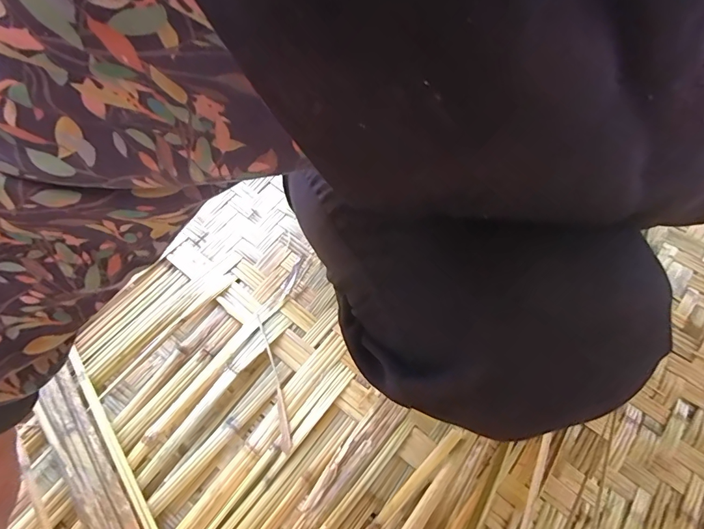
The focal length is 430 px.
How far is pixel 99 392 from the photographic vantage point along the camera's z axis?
491 mm

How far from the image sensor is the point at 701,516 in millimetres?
429

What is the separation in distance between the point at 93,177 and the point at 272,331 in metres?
0.34

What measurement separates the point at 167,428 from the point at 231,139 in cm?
39.5

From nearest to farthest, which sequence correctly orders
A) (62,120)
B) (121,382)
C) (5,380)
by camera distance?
(62,120) → (5,380) → (121,382)

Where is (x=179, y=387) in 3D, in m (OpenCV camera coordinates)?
(-0.200, 0.143, 0.499)

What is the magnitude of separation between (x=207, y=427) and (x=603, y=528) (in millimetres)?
423

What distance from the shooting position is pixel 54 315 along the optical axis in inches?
11.91

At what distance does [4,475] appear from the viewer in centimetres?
34.7

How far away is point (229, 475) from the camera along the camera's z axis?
45.5 centimetres

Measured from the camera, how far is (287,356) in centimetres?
51.9

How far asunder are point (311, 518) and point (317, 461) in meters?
0.05

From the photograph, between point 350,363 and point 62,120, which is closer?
point 62,120

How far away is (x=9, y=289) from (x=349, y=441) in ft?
1.13

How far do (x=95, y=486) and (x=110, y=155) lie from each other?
1.243 feet

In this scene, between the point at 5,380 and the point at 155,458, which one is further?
the point at 155,458

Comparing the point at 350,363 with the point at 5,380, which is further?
the point at 350,363

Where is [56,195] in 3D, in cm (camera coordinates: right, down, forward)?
(-15.7, -3.7, 22.8)

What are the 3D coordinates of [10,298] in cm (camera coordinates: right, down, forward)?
(-21.3, 2.1, 26.9)

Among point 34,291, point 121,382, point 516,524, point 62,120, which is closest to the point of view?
point 62,120

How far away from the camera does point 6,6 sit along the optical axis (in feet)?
0.51

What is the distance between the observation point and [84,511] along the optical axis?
42.0 centimetres

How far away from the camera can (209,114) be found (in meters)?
0.19
